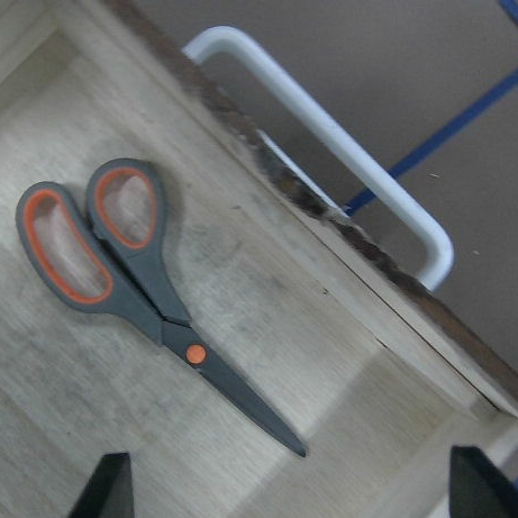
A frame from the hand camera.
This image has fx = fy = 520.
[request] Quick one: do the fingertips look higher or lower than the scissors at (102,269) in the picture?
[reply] Lower.
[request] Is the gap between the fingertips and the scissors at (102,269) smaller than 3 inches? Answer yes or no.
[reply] No.
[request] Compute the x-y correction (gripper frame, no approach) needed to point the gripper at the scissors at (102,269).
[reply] Left 3.4 inches, then up 1.9 inches.
